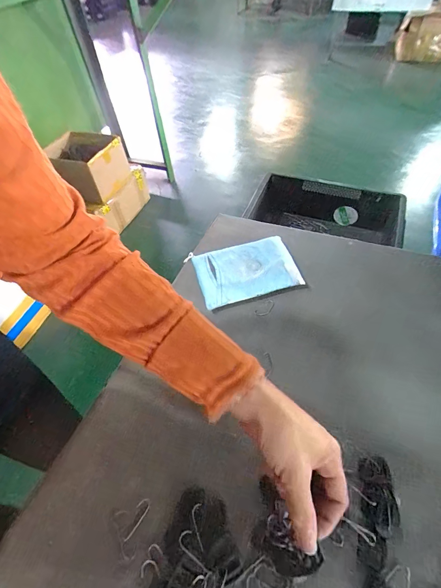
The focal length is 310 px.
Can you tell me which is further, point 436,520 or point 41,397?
point 41,397

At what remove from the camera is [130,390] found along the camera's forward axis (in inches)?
17.15

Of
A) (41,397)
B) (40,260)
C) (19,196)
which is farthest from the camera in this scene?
(41,397)

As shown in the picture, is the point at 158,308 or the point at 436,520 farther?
the point at 436,520

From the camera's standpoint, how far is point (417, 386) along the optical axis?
41.4 centimetres

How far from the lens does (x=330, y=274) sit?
0.536m

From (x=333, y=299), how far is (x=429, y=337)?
0.472 ft

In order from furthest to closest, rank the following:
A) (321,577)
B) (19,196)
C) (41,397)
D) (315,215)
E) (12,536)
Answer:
(315,215)
(41,397)
(12,536)
(321,577)
(19,196)

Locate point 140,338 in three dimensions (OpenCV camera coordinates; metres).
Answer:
(-0.067, 0.037, 0.256)

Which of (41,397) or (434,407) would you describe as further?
(41,397)

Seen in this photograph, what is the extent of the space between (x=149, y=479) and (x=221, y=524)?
0.306ft

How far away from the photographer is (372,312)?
1.581 ft

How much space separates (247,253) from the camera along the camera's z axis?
1.759ft

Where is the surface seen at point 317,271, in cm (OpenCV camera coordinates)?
(17.4, -4.0, 55.0)

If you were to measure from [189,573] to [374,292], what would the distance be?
44.6cm

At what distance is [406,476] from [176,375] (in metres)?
0.281

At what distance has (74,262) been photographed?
0.248 m

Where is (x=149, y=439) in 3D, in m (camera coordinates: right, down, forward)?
(-0.088, 0.181, 0.384)

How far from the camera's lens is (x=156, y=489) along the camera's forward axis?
0.349m

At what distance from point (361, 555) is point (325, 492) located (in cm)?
11.1

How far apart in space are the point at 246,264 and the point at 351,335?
20.0cm

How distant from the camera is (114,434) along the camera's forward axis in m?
0.388

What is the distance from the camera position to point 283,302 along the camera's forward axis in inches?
20.08
